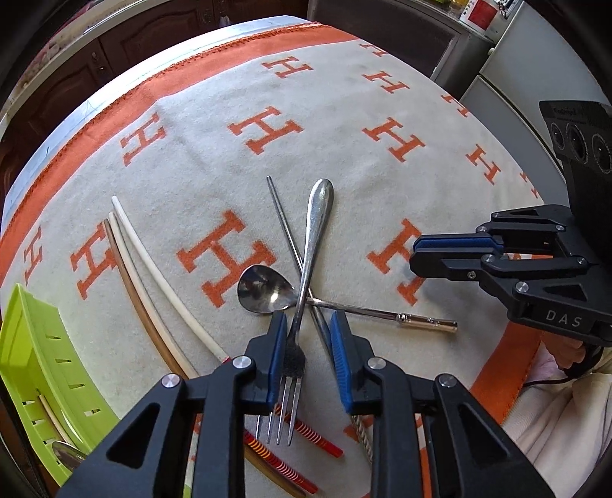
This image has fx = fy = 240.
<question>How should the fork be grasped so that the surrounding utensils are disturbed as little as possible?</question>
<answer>Grip the fork gently by its handle and lift it straight up, away from the utensils it crosses.</answer>
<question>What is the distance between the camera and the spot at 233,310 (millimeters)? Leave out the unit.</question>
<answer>128</answer>
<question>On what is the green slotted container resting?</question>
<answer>On the patterned tablecloth</answer>
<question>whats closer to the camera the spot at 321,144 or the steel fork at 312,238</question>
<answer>steel fork at 312,238</answer>
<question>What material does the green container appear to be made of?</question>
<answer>The green container appears to be made of plastic.</answer>
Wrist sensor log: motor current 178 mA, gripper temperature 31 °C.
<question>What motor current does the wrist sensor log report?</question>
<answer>178 mA</answer>
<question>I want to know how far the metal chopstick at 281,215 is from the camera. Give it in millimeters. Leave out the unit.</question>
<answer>145</answer>
